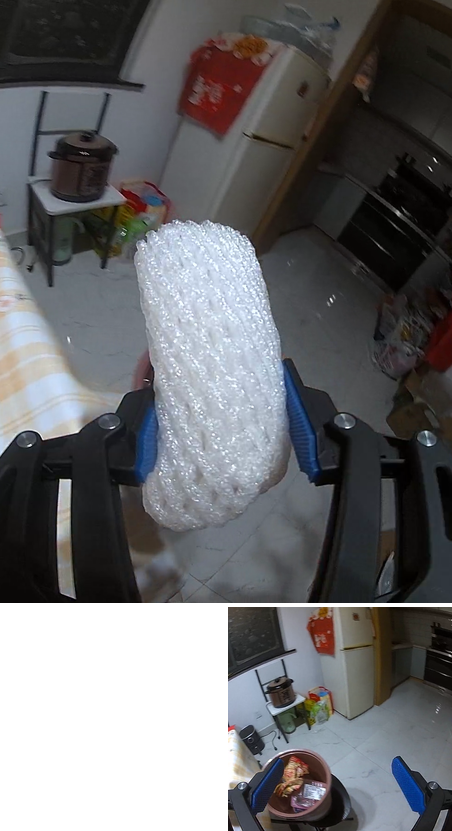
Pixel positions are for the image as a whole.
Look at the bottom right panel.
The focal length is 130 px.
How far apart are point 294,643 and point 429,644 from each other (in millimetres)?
2697

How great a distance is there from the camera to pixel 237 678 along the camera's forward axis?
1.09 meters

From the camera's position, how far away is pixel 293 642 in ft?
4.42

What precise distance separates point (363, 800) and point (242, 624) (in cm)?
214.5

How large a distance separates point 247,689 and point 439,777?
85.98 inches

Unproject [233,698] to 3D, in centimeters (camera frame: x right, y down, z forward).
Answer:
(-120.1, -23.6, 113.7)

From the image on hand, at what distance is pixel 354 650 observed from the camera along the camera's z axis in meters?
1.21

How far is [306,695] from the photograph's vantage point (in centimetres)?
178.9

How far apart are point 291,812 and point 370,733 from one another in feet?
3.96

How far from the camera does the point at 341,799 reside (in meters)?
0.55

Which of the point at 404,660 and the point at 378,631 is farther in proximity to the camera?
the point at 404,660

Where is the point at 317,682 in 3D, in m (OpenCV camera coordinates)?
(-0.316, -0.509, 1.808)

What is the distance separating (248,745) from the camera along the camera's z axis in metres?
1.24

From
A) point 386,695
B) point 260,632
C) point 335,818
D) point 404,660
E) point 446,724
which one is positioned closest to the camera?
point 335,818

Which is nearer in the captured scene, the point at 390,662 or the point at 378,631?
the point at 378,631

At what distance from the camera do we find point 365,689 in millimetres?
1586

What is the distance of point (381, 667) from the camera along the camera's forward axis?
151.8 centimetres

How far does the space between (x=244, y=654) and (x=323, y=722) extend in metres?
1.32

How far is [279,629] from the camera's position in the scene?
4.107ft

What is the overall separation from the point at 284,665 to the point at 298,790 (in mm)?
1447

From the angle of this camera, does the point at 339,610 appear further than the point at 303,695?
No

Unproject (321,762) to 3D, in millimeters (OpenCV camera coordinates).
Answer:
(-62, 144, 419)

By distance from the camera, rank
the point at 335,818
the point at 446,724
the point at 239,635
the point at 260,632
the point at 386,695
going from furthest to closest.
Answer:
the point at 386,695 → the point at 446,724 → the point at 260,632 → the point at 239,635 → the point at 335,818
